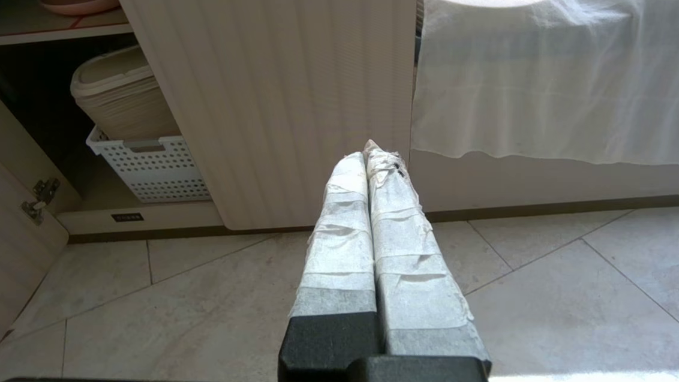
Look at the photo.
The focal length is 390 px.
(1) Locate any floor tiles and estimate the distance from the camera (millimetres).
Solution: <189, 301>, 823 millimeters
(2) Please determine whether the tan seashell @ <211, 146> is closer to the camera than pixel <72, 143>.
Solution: The camera can't see the tan seashell from here.
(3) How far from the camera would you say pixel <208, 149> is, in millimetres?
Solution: 710 millimeters.
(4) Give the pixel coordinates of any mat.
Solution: This photo doesn't show any mat.
